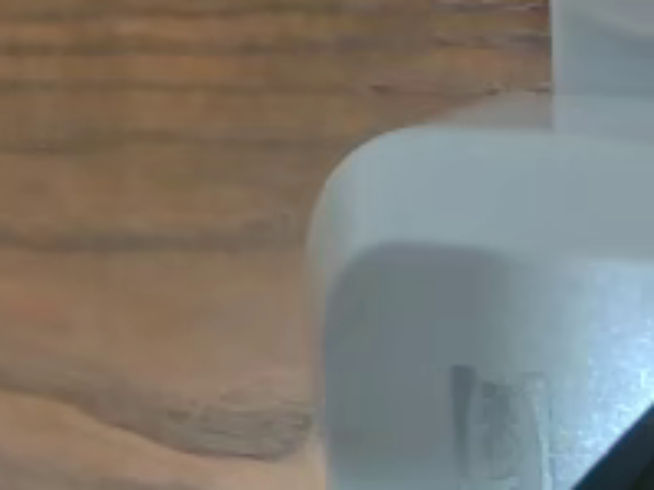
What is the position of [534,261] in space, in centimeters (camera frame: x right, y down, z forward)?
(1.6, 0.1, 8.1)

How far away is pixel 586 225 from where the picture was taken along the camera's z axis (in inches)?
3.11

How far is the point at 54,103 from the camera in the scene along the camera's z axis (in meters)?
0.190

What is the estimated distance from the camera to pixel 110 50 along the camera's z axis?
179 millimetres

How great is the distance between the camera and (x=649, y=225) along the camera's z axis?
0.251ft

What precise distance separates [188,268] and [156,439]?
0.036 metres

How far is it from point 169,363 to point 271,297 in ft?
0.092

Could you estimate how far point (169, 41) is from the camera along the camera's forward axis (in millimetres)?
171

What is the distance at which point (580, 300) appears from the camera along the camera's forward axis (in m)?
0.079

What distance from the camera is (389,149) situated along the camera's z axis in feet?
0.303

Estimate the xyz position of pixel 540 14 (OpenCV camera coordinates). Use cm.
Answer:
(2.8, -3.0, 13.6)

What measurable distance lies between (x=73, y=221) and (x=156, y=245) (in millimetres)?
18

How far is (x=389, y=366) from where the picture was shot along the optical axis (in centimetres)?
9.2

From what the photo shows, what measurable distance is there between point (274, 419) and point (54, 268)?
5.1cm

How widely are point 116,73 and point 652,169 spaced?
0.118m

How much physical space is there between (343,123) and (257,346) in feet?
0.142

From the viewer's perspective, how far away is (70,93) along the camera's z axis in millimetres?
187

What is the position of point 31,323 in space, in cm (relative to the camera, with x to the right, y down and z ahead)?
(-5.4, 1.5, 21.0)
